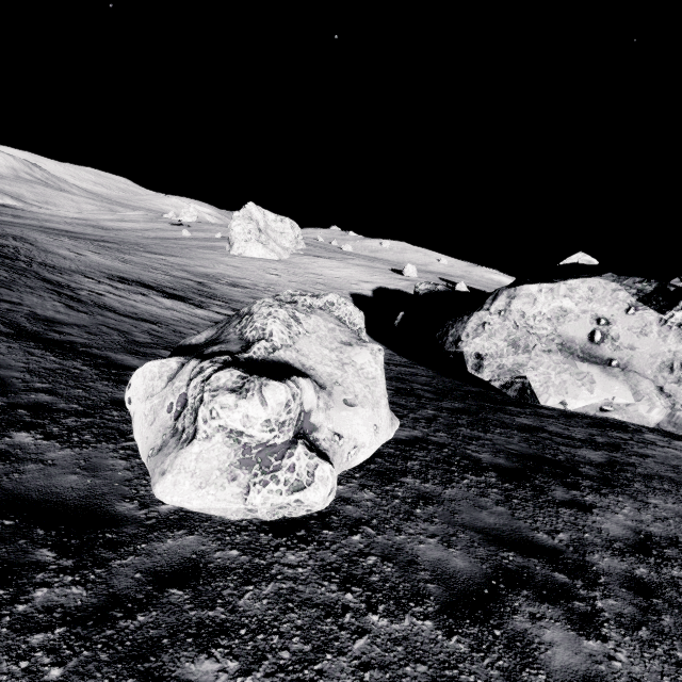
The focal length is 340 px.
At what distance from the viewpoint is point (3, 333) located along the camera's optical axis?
322 inches

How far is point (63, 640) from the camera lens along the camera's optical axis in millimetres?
2467

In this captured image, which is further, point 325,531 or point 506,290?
point 506,290

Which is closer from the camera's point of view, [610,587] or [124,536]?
[124,536]

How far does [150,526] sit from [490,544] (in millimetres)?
4392

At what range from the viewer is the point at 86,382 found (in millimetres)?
6793

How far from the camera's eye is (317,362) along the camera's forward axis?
595 cm

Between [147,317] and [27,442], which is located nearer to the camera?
[27,442]

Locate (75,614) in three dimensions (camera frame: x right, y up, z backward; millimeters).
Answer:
(-2071, -2129, -2656)

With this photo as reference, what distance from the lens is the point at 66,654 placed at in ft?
7.85

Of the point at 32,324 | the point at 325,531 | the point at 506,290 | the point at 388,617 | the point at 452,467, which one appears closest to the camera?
the point at 388,617

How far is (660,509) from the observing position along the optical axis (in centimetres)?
704

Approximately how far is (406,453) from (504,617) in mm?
3588

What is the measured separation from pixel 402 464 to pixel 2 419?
20.9ft

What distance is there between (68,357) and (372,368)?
693cm

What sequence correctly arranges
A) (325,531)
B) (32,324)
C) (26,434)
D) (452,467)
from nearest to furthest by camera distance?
(325,531) → (26,434) → (452,467) → (32,324)

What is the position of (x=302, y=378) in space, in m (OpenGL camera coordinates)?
(-0.49, -0.48, -4.30)

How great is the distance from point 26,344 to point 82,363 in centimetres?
153

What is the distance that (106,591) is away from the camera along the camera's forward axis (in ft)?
9.46

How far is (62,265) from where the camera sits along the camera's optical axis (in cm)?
1964

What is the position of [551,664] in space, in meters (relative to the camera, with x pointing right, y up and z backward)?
(1.99, -3.06, -3.23)

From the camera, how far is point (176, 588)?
3.07 meters

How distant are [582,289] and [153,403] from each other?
48.0 ft
